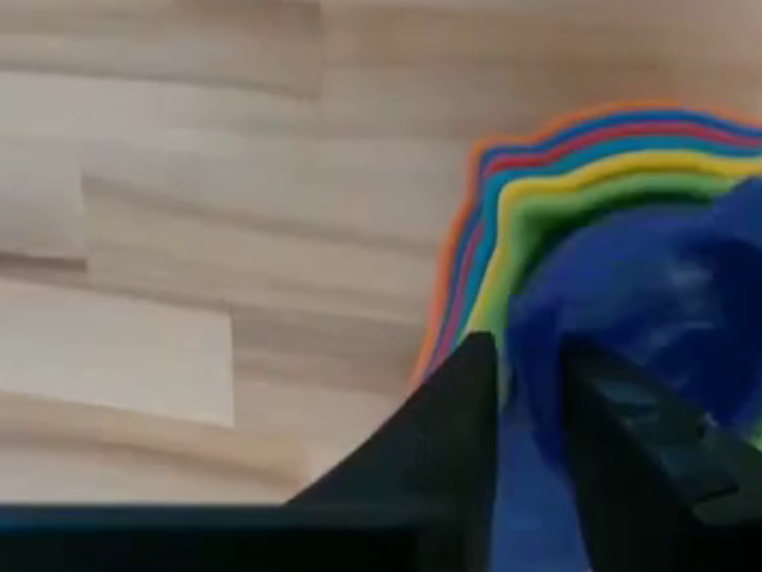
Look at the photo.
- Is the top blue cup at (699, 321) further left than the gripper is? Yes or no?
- No.
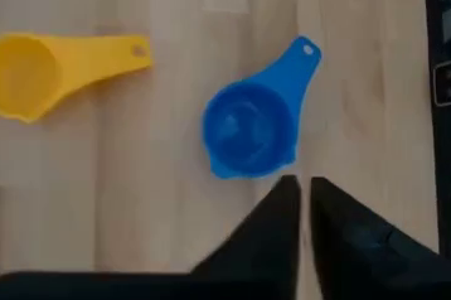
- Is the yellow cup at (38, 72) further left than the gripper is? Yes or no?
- Yes.
